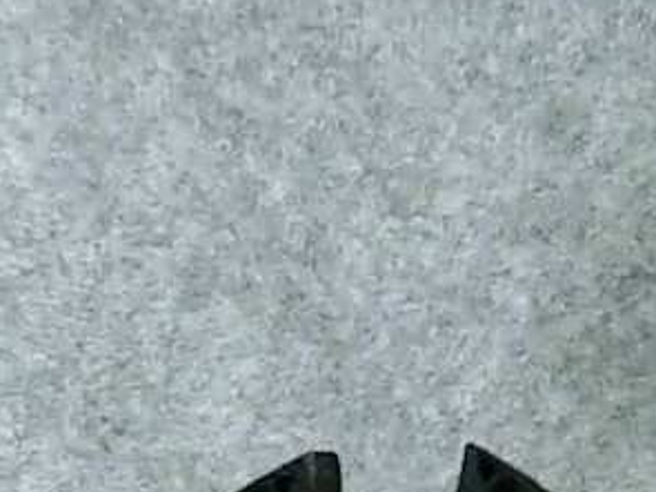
**Question:** Work out how far point (485, 56) is from the camera's viewpoint. (in m) No need to be exact.
**Answer:** About 0.18 m

**Question:** Work out how far point (332, 41) is from the camera's viewpoint. (in m) No need to be exact.
**Answer:** About 0.18 m

**Question:** Work out how far point (559, 288) is from the camera's viewpoint. (in m) No need to be exact.
**Answer:** About 0.19 m

